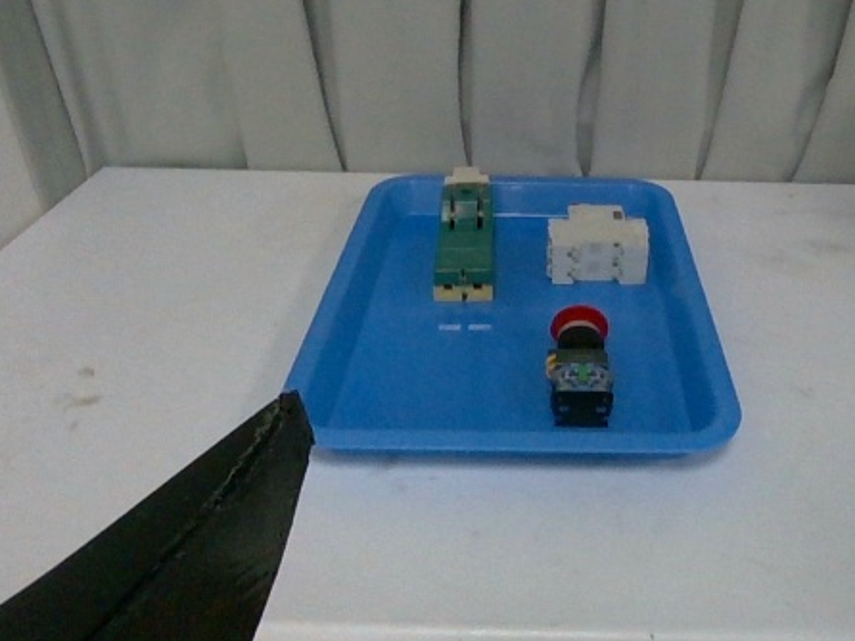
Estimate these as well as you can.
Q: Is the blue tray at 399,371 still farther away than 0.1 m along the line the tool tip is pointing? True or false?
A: True
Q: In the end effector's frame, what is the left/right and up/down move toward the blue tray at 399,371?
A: 0.100 m to the left, 0.258 m down
